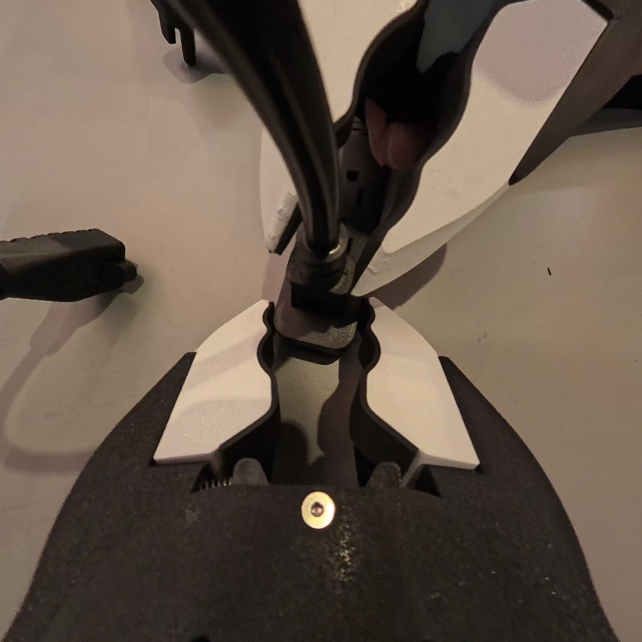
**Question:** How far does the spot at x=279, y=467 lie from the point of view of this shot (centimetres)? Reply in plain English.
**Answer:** That's 12.9 centimetres.

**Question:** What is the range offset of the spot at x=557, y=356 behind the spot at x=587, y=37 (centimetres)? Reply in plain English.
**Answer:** My estimate is 7.7 centimetres.

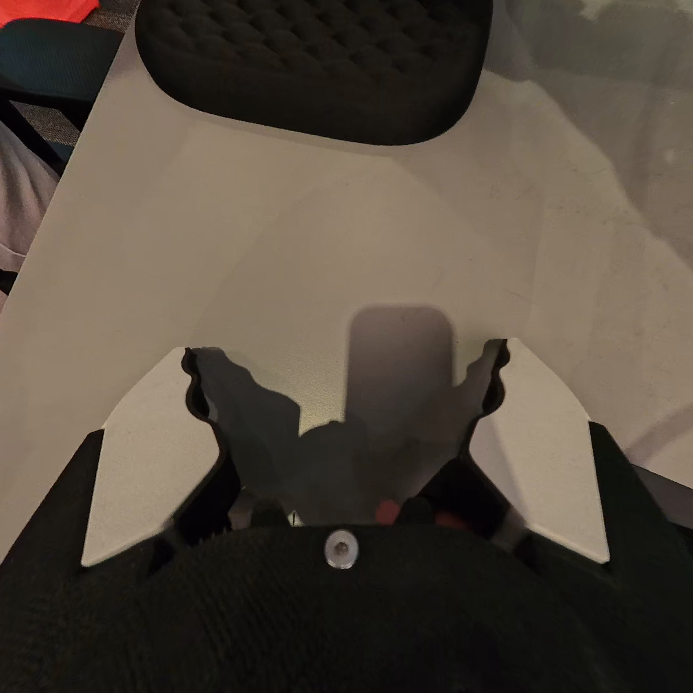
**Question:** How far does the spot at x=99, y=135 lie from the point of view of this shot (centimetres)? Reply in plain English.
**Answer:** That's 15.8 centimetres.

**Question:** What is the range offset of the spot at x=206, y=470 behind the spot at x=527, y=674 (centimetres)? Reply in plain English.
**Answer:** My estimate is 3.0 centimetres.

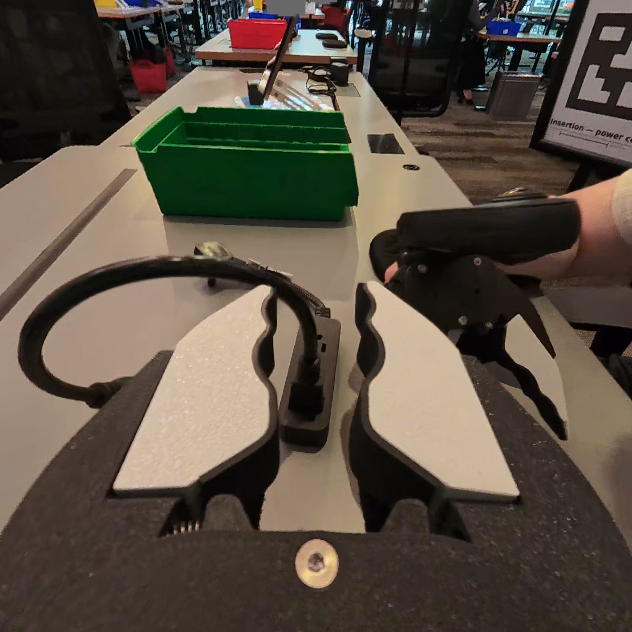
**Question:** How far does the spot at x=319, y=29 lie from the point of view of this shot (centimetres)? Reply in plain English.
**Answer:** That's 341.6 centimetres.

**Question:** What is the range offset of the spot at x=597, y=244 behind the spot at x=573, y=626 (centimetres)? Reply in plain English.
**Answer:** My estimate is 33.4 centimetres.

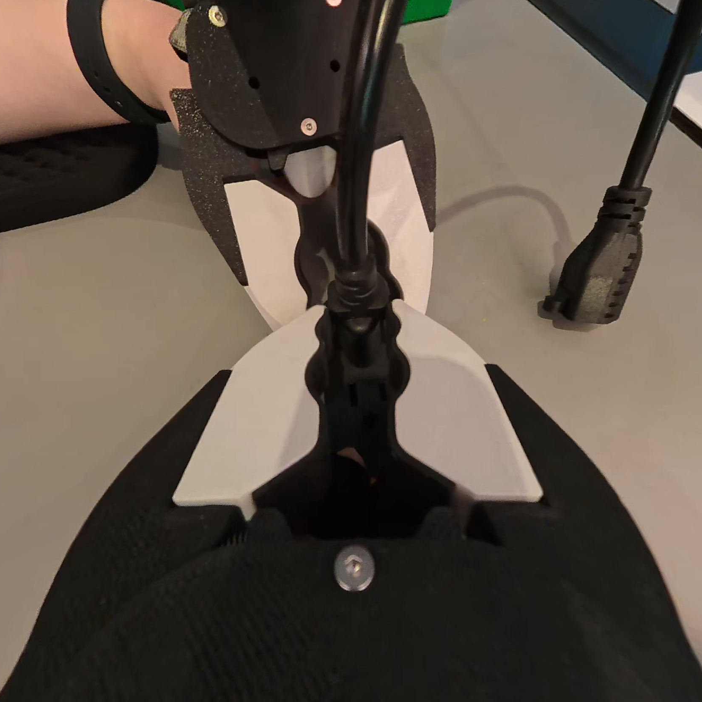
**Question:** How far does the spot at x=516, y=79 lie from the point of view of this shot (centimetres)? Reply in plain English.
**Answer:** That's 27.0 centimetres.

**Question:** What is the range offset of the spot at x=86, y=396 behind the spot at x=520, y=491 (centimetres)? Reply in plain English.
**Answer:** My estimate is 11.2 centimetres.

